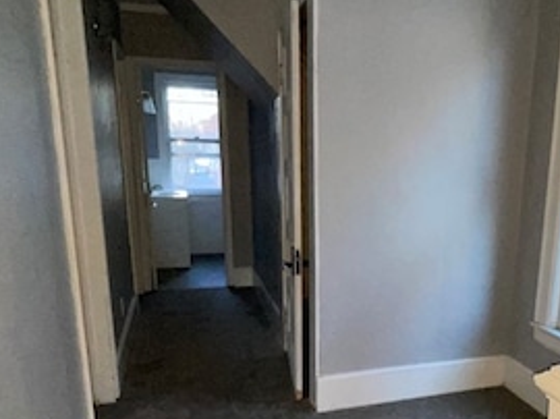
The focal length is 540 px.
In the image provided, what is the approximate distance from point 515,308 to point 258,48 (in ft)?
7.08

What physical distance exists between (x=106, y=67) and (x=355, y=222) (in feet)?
7.52

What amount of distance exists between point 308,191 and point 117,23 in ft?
8.96

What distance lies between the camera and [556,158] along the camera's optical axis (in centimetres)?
249

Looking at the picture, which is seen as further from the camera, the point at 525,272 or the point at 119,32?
the point at 119,32

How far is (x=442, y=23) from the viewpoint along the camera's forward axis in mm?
2633

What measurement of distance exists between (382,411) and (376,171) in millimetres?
1249

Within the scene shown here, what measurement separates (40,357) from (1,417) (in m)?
0.36

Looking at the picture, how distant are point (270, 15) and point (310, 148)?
45.5 inches

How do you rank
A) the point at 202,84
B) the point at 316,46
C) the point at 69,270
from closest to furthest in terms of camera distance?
the point at 69,270
the point at 316,46
the point at 202,84

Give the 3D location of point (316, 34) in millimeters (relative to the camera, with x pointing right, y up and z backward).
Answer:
(193, 764, -2549)

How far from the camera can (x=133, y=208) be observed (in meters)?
4.92

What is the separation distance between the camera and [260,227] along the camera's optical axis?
502 centimetres

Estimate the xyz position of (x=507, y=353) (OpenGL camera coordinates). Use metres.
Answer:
(1.33, -0.84, -2.89)

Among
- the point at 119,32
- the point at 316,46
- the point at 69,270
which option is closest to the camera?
the point at 69,270

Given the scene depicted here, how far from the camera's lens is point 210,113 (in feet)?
23.3

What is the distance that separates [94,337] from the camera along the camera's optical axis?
3.04 m

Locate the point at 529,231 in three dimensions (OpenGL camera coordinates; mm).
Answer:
(1355, -114, -2726)

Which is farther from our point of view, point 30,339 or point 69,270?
point 69,270

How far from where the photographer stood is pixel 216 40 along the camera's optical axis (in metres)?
3.83

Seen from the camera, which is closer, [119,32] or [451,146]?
[451,146]

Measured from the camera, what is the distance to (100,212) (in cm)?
311

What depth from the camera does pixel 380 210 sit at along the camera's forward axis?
268 centimetres
